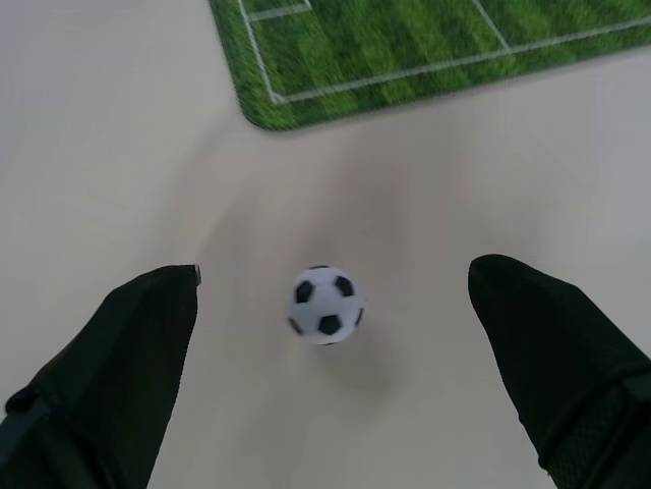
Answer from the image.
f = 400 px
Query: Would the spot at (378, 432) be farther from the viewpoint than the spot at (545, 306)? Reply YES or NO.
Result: YES.
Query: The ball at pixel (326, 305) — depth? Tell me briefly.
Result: The distance between the lens and the ball at pixel (326, 305) is 11.3 cm.
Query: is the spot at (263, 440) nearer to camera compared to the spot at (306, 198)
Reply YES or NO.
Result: YES.
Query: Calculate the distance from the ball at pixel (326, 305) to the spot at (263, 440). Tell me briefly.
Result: Between the ball at pixel (326, 305) and the spot at (263, 440), the distance is 4.1 cm.
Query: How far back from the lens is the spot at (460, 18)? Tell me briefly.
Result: The distance from the camera to the spot at (460, 18) is 19.1 cm.
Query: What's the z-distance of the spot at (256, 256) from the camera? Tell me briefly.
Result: Seen from the camera, the spot at (256, 256) lies at a depth of 14.0 cm.
